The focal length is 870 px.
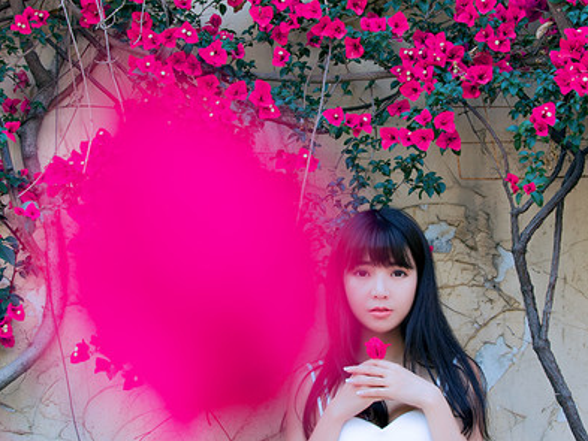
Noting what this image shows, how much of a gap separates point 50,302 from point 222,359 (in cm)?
52

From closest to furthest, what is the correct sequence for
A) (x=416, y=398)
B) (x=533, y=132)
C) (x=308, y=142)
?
1. (x=416, y=398)
2. (x=533, y=132)
3. (x=308, y=142)

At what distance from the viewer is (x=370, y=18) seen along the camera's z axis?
2277mm

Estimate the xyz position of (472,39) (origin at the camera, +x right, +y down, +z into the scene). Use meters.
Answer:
(0.46, -0.47, 2.25)

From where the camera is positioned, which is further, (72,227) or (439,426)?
(72,227)

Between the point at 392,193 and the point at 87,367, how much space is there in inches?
39.0

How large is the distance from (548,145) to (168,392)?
1.26m

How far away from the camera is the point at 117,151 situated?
7.81ft

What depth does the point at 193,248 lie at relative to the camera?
91.0 inches

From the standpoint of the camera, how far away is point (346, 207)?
227 cm

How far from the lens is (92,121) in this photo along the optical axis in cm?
259

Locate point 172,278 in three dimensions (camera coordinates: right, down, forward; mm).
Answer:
(-315, 156, 2317)

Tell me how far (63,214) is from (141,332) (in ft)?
1.31

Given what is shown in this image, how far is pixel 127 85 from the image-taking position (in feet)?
8.46

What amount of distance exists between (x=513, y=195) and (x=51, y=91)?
53.7 inches

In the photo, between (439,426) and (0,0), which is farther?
(0,0)

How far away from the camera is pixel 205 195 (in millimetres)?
2345

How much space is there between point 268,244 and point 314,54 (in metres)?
0.60

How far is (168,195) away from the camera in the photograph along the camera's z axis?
235 cm

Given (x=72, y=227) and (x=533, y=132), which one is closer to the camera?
(x=533, y=132)

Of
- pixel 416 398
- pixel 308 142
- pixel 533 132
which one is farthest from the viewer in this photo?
pixel 308 142

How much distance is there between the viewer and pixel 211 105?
233 centimetres

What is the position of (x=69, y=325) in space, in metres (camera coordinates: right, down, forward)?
(-0.63, 0.30, 2.50)
